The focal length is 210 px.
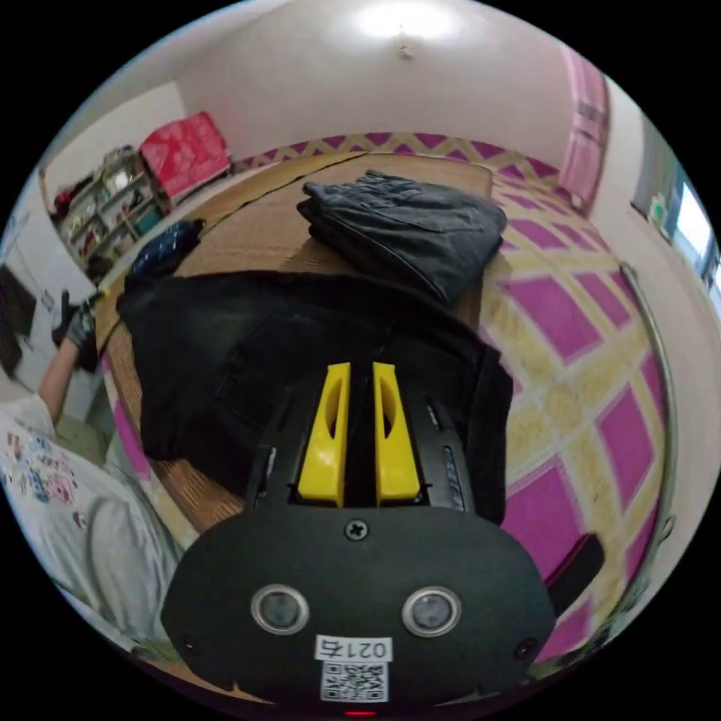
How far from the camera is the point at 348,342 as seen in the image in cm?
28.3

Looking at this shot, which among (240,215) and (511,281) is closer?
(511,281)

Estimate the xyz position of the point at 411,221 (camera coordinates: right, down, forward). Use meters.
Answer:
(0.080, -0.233, 0.292)

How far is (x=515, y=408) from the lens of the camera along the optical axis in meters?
0.234

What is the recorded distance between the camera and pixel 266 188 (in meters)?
0.849

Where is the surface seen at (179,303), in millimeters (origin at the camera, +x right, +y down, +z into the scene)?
(-457, -157, 402)

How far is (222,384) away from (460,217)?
0.479m

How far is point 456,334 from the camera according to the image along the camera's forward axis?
25.4cm

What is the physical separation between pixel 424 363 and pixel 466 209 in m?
0.336

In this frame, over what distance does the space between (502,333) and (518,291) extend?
0.133 m

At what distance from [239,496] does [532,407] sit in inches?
15.56

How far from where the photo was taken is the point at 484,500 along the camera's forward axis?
0.171 metres

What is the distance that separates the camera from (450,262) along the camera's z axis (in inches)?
9.95

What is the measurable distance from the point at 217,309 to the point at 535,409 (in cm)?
56.7

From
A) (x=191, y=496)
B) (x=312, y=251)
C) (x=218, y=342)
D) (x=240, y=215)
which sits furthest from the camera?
(x=240, y=215)

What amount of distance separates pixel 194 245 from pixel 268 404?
0.806m

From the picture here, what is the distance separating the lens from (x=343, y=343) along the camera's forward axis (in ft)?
0.930

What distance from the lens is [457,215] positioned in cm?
30.7

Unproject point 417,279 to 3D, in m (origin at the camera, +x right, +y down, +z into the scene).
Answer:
(0.073, -0.112, 0.258)

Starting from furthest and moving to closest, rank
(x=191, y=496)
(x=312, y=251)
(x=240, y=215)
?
(x=240, y=215)
(x=312, y=251)
(x=191, y=496)

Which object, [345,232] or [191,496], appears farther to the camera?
[345,232]

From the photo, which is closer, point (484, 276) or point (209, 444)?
point (209, 444)

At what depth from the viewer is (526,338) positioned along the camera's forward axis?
281mm
